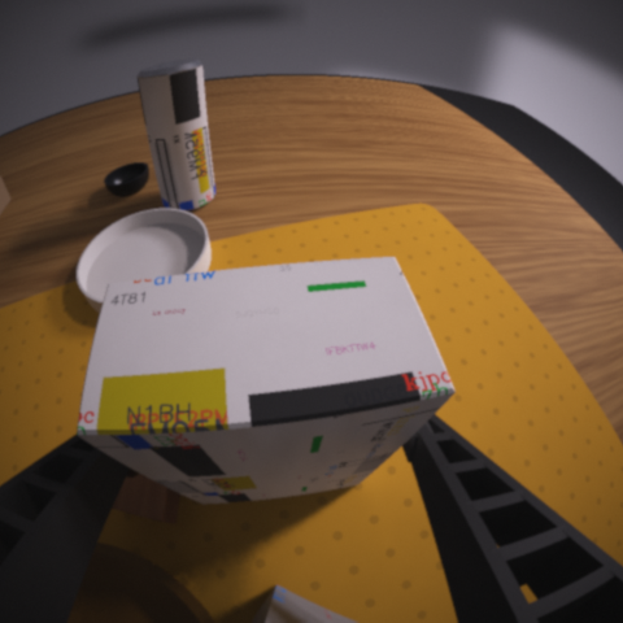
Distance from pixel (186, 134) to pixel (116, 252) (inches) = 4
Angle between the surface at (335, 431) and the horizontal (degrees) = 90
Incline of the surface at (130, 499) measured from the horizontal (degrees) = 0
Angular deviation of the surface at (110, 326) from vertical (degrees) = 90
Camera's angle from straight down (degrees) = 39
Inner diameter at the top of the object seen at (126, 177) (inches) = 2
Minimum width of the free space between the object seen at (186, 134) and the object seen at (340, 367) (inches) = 8
